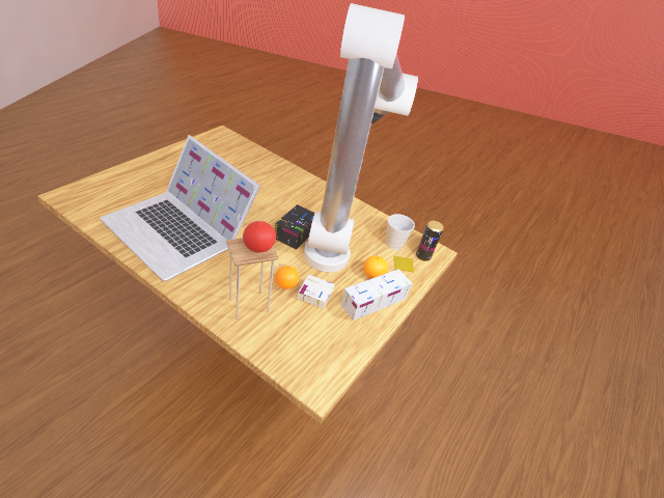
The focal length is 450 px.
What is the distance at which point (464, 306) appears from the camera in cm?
230.2

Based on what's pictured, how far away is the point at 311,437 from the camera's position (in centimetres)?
166.3

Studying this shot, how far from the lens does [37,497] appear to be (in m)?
1.382

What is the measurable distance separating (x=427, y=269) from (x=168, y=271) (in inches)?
30.83

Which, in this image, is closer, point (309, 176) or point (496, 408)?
point (309, 176)

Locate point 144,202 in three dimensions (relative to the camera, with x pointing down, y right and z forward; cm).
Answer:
(-14.8, -59.9, 143.0)

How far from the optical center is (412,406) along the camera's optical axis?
1827mm

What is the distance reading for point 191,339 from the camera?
6.207 ft

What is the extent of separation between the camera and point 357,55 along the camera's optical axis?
95.7 centimetres

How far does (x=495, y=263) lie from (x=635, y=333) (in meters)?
0.784

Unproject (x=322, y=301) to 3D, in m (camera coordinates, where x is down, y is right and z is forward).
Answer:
(0.143, -0.027, 1.221)

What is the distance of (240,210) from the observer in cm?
132.3

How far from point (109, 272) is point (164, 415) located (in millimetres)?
802

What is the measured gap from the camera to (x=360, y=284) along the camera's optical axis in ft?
4.048

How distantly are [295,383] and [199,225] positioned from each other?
2.002 ft

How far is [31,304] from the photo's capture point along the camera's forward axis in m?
1.894

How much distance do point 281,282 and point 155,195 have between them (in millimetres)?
582

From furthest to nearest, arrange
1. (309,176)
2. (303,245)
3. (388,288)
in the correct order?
(309,176) > (303,245) > (388,288)

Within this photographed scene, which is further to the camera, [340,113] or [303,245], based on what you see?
[303,245]

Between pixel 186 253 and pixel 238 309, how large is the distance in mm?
276

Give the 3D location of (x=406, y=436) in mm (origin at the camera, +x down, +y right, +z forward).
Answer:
(723, 286, 1726)

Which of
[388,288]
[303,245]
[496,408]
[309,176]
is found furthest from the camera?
[496,408]

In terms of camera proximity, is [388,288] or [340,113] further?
[388,288]
